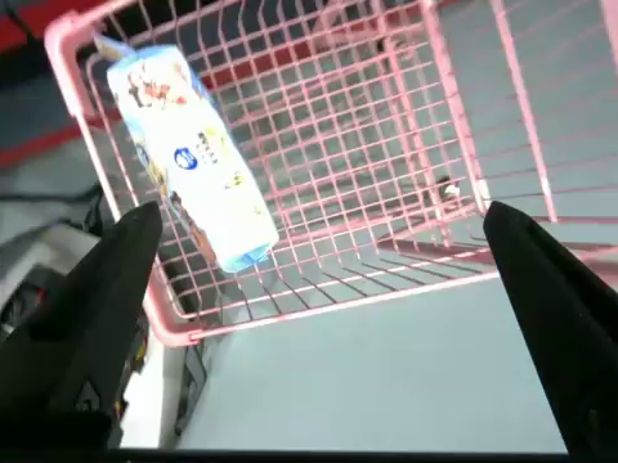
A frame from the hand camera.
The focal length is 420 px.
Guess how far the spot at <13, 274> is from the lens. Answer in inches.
34.2 inches
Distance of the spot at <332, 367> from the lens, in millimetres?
1114 millimetres
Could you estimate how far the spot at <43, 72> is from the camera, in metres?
0.907 metres
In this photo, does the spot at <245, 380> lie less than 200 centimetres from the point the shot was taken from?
yes
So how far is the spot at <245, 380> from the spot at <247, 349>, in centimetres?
9.0 centimetres
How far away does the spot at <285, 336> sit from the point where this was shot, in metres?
1.088 metres
